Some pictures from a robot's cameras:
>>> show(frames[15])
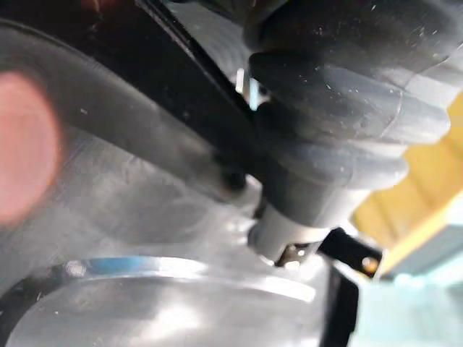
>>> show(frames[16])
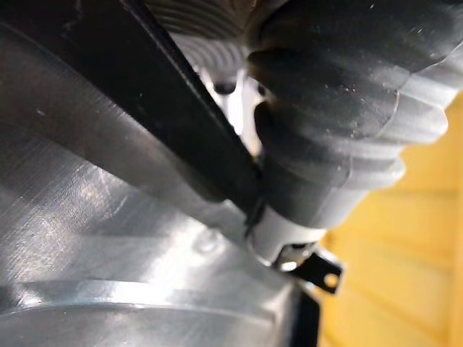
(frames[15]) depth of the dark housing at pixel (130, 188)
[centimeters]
9.7 cm
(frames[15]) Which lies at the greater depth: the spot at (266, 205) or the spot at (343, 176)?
the spot at (266, 205)
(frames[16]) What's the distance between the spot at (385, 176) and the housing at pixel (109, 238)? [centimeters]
10.7 cm
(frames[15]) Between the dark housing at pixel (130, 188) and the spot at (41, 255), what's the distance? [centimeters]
4.5 cm
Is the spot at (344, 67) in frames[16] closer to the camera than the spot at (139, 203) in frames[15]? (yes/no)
yes
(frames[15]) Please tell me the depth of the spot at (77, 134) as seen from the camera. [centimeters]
8.4 cm
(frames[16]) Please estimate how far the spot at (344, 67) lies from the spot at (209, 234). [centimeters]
9.0 cm
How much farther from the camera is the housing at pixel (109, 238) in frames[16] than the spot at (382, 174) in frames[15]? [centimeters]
3.5 cm
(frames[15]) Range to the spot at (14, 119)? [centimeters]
7.4 cm
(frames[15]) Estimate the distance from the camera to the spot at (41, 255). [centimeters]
9.2 cm
